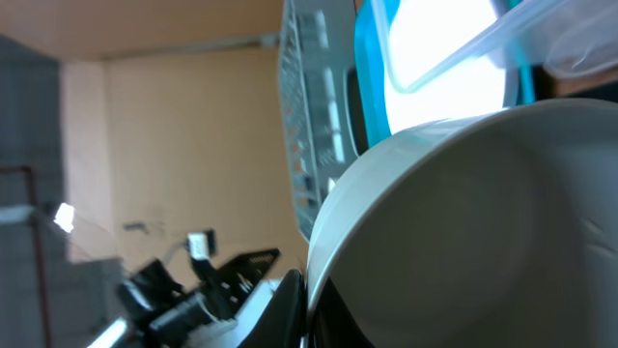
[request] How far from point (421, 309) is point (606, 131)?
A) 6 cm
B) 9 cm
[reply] B
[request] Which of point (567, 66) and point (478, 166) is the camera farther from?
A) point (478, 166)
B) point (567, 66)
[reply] B
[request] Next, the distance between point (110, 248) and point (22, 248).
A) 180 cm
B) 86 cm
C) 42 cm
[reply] A
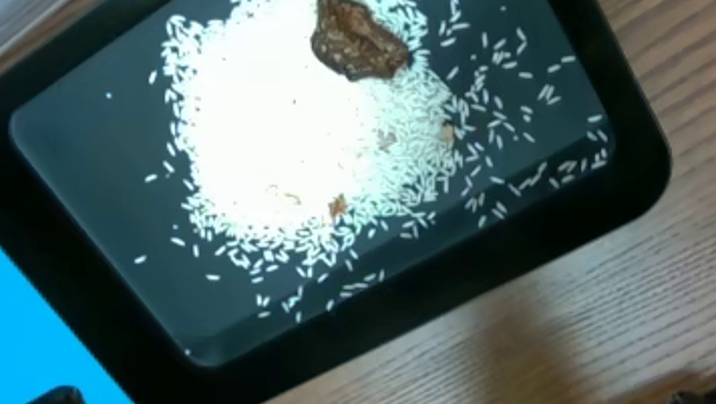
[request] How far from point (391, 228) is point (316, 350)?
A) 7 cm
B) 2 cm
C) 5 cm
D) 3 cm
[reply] A
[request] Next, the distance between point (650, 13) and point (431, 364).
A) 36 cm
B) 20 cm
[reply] B
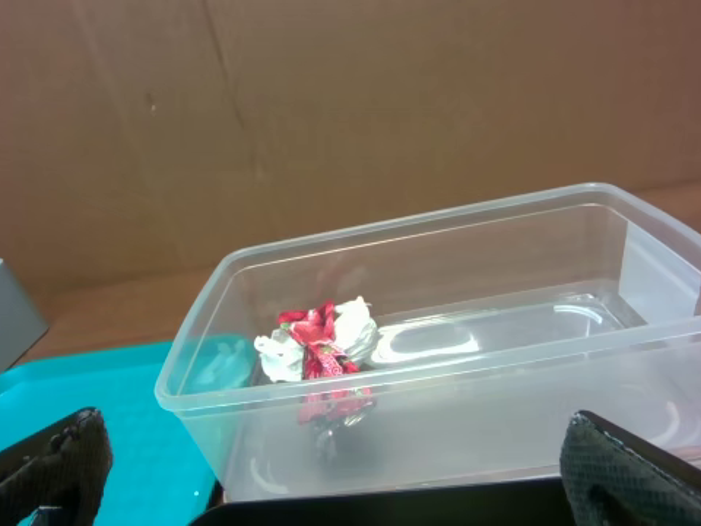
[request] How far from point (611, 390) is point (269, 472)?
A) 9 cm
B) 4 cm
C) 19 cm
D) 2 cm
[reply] C
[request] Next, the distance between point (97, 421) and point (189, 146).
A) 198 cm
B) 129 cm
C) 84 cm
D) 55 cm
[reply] D
